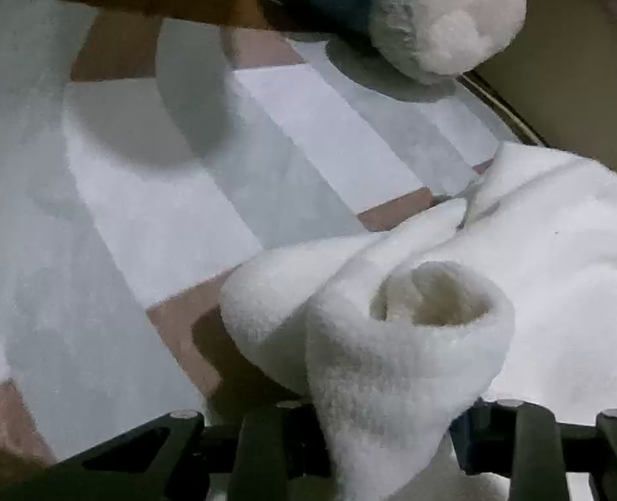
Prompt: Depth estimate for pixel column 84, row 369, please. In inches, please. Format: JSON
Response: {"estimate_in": 6.4}

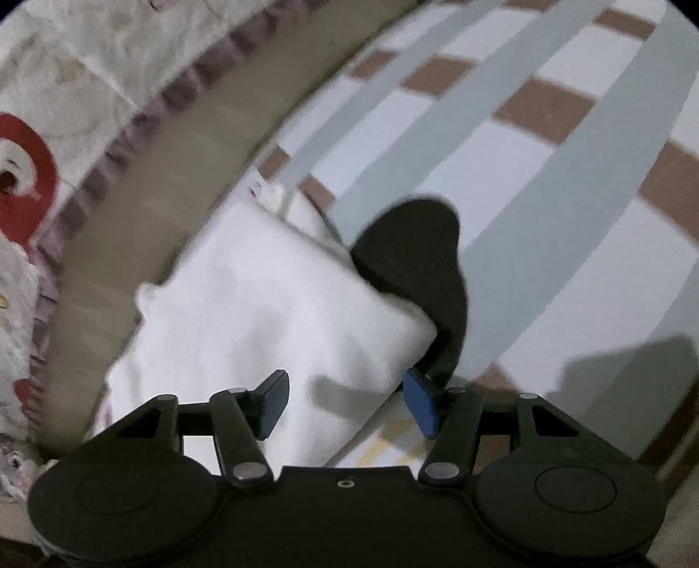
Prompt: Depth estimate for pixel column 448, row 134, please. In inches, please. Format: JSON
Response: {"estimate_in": 9.1}

